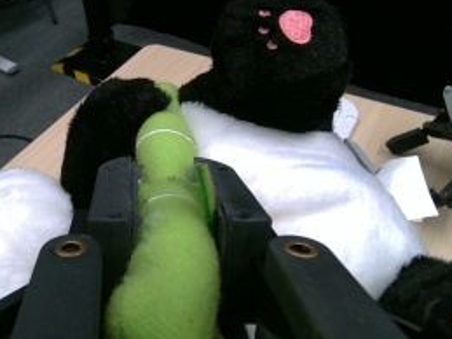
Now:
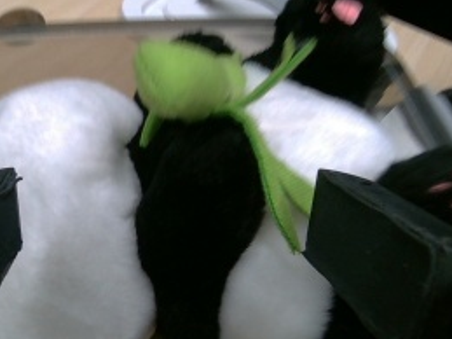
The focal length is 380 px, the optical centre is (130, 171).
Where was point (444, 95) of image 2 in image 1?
[392, 141]
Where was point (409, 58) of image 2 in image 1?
[370, 120]
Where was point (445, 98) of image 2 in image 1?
[393, 143]
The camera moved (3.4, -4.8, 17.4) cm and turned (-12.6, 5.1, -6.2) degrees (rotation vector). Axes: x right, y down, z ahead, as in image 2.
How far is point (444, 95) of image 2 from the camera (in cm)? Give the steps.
In image 1: (392, 141)
Lens distortion: small
Without the rotation = (392, 141) rotated by (12.6, -5.1, 6.2) degrees = (358, 85)
Disparity in x = 358 - 444 = -86 px
Pixels from centre = 358 - 130 = 228 px
Depth = (focal length × move right - pixels from centre × move ahead) / disparity = (380 × 3.4 - 228 × 17.4) / (-86) = (1292 - 3967.2) / (-86) = -2675.2 / (-86) = 31.1 cm
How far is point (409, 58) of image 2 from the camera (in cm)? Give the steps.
In image 1: (370, 120)
Lens distortion: small
Without the rotation = (370, 120) rotated by (12.6, -5.1, 6.2) degrees = (343, 61)
Disparity in x = 343 - 409 = -66 px
Pixels from centre = 343 - 130 = 213 px
Depth = (focal length × move right - pixels from centre × move ahead) / disparity = (380 × 3.4 - 213 × 17.4) / (-66) = (1292 - 3706.2) / (-66) = -2414.2 / (-66) = 36.6 cm
